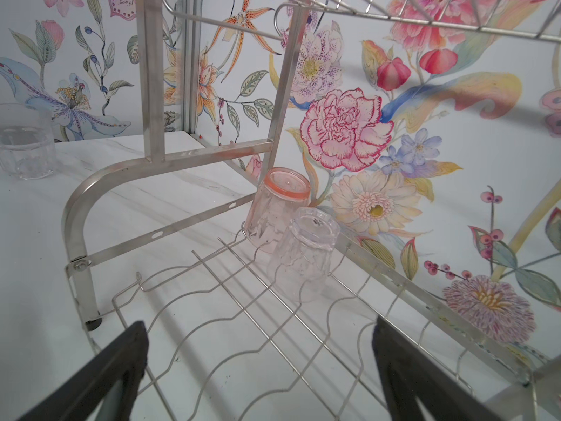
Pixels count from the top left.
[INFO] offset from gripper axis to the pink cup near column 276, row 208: 2.4 cm right, 3.8 cm down
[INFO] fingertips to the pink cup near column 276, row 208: 17.4 cm
